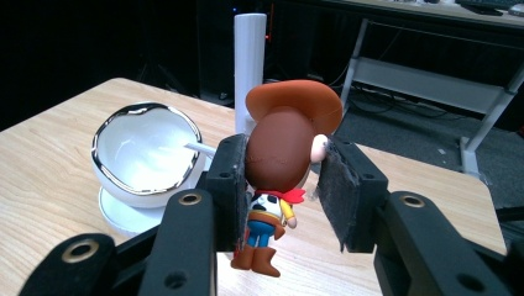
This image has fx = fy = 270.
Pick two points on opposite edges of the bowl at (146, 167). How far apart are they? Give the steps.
True size ~ 12.7 cm
Edge pixels: (101, 182), (194, 124)
Size in pixels = sqrt((194 - 101)**2 + (182 - 124)**2) = 110 px
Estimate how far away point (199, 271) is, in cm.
4.8
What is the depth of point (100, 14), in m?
1.18
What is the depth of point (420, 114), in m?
1.79
